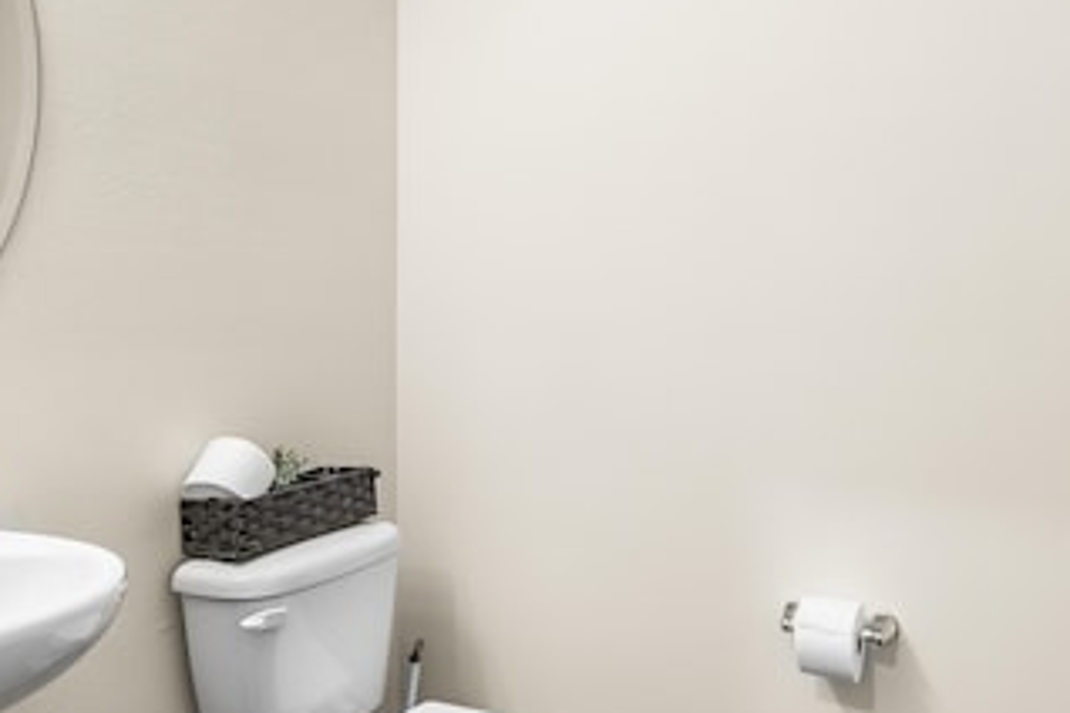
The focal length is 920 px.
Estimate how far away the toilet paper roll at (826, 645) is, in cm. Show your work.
Edges: (826, 596), (826, 678)
Actual span ≈ 13.7 cm
Span in the image = 678 - 596 = 82 px
Distance from the camera = focal length × actual span / span in the image = 920 × 13.7 / 82 = 153.7 cm
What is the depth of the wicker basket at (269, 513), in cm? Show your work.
Edges: (180, 538), (377, 491)
Actual span ≈ 34.5 cm
Span in the image = √((377 - 180)² + (538 - 491)²) = 203 px
Distance from the camera = focal length × actual span / span in the image = 920 × 34.5 / 203 = 156.4 cm
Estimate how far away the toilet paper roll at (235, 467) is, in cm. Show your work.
Edges: (186, 472), (277, 472)
Actual span ≈ 15.5 cm
Span in the image = 277 - 186 = 91 px
Distance from the camera = focal length × actual span / span in the image = 920 × 15.5 / 91 = 156.7 cm
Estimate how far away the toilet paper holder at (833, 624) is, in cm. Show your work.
Edges: (781, 629), (899, 623)
Actual span ≈ 19.9 cm
Span in the image = √((899 - 781)² + (629 - 623)²) = 118 px
Distance from the camera = focal length × actual span / span in the image = 920 × 19.9 / 118 = 155.2 cm
